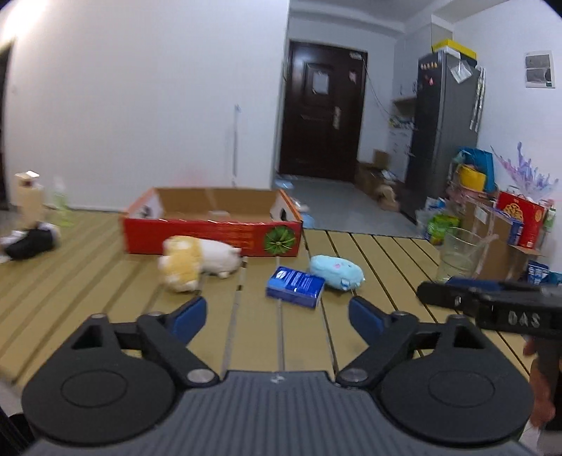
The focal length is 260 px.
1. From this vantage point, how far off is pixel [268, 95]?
roughly 145.0 cm
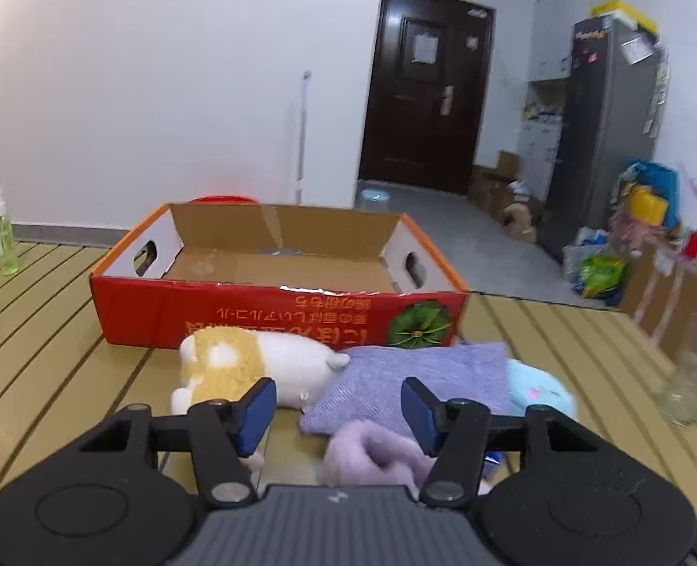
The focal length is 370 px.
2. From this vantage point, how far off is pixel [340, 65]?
roughly 126.2 cm
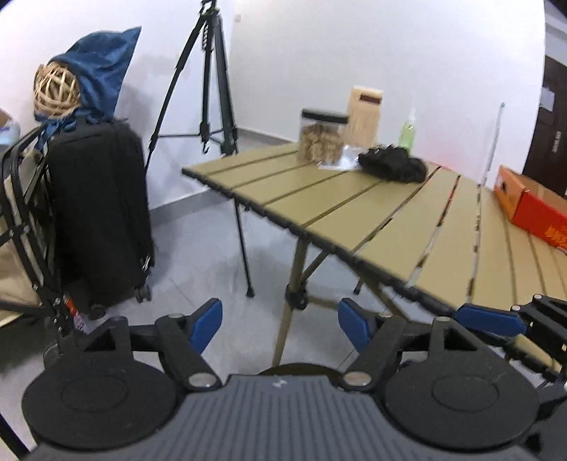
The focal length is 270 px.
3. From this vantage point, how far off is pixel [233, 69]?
roughly 239.2 cm
